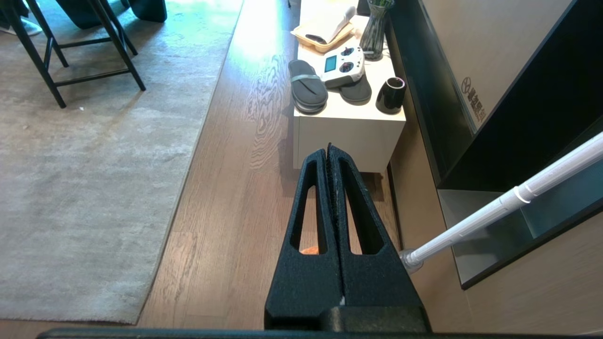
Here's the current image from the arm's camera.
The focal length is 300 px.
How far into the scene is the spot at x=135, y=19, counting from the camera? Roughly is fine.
Around 2.09 m
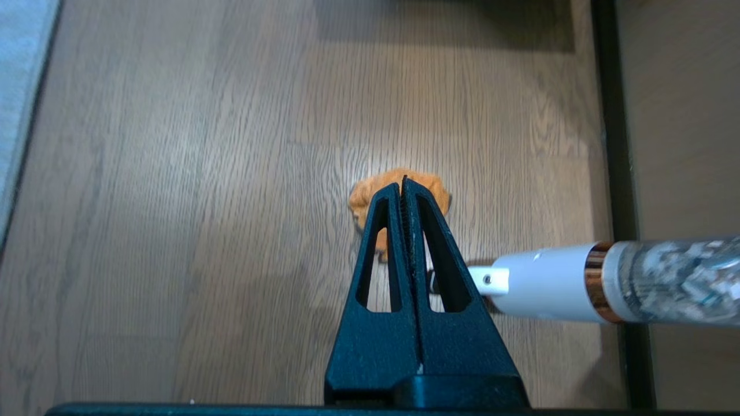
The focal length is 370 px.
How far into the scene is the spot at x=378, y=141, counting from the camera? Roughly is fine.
Around 0.59 m
